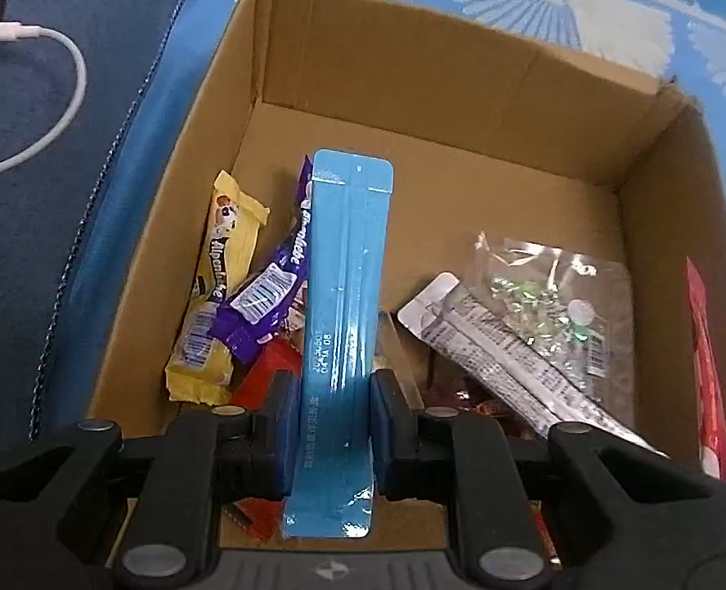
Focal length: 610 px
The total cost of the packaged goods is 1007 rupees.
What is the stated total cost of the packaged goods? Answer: The stated total cost is 1007 rupees.
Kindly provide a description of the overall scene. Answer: A black gripper holds a long blue packet above an open cardboard box. The box contains several wrapped items, including yellow, purple, red and silver packets and a clear plastic bag with green contents. Blue fabric is visible around the box.
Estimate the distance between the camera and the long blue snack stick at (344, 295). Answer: 156 mm
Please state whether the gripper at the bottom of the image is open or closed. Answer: The gripper is closed around a long blue packet.
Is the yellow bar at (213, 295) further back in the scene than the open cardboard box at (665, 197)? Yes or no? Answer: no
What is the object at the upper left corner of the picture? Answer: A white cable
